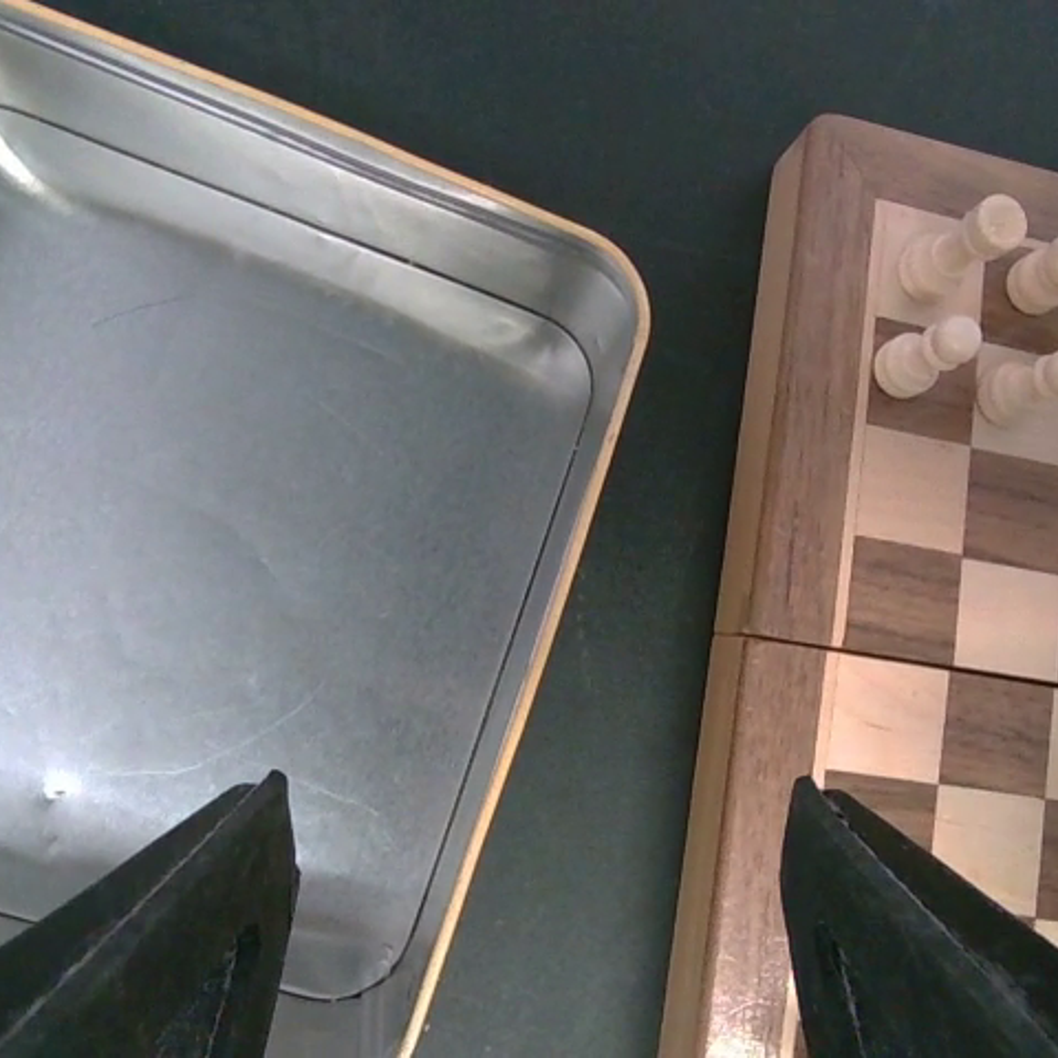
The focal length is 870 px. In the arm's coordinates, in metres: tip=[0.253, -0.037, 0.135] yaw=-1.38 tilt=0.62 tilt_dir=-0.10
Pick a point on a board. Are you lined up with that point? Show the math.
Board: at (1021, 594)
Where the gripper would land, going straight down: (447, 734)
Error right in the image ~ 0.146 m
Error up in the image ~ 0.036 m
Image right, in the arm's axes = (cos(yaw), sin(yaw)) = (cos(-1.38), sin(-1.38)) = (0.190, -0.982)
Image up, in the arm's axes = (-sin(yaw), cos(yaw)) = (0.982, 0.190)
Move = error right * image right + error up * image up = 0.146 * (0.190, -0.982) + 0.036 * (0.982, 0.190) = (0.063, -0.137) m
Target = tip + move = (0.253, -0.037) + (0.063, -0.137) = (0.316, -0.174) m
Length of the move = sqrt(0.063**2 + (-0.137)**2) = 0.151 m
Lined up (within 0.02 m)? 0.151 >= 0.02, so no
